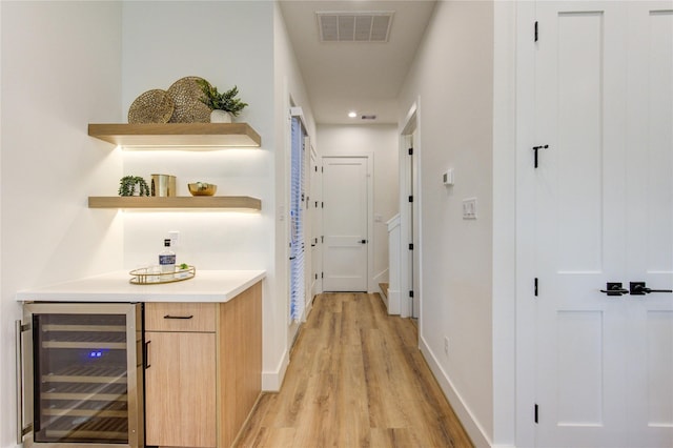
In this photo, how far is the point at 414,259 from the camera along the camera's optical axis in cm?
402

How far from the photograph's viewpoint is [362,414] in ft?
6.60

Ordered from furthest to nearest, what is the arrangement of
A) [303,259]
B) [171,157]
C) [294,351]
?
[303,259], [294,351], [171,157]

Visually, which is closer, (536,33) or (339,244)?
(536,33)

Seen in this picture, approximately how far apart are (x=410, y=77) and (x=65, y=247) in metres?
3.42

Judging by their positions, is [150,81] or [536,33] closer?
[536,33]

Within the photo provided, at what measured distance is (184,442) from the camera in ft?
5.16

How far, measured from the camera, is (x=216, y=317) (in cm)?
157

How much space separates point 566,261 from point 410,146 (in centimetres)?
286

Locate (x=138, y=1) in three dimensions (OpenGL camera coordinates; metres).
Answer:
(-1.42, 1.59, -2.26)

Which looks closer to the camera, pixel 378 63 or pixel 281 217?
pixel 281 217

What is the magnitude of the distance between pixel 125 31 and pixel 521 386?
10.9 ft

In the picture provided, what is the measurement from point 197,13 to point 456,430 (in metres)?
3.24

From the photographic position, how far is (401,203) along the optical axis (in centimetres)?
407

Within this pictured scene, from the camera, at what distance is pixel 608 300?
1.53 meters

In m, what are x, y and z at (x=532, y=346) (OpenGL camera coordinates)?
(0.95, -0.60, -1.54)

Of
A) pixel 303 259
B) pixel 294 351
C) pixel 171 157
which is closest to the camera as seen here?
pixel 171 157

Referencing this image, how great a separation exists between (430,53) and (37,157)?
281 cm

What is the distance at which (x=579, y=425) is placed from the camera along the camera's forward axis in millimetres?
1545

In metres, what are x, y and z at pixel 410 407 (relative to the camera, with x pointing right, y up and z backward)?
(0.49, -1.22, -2.10)

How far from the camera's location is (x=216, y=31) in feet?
7.40

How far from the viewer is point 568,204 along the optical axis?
1.53m

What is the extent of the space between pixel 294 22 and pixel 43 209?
2336 mm
